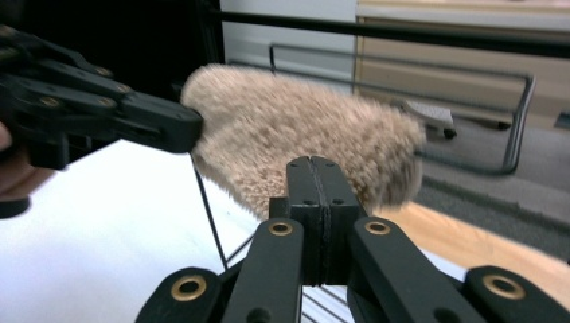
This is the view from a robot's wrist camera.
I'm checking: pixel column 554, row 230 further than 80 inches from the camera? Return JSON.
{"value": false}

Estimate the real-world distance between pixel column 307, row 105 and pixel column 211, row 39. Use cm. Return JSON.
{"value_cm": 152.9}

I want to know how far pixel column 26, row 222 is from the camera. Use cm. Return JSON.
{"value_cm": 46.9}

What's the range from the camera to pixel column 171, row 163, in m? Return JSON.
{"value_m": 0.576}

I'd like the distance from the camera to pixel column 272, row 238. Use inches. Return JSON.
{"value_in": 2.6}

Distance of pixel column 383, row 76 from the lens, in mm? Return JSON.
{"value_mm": 1389}

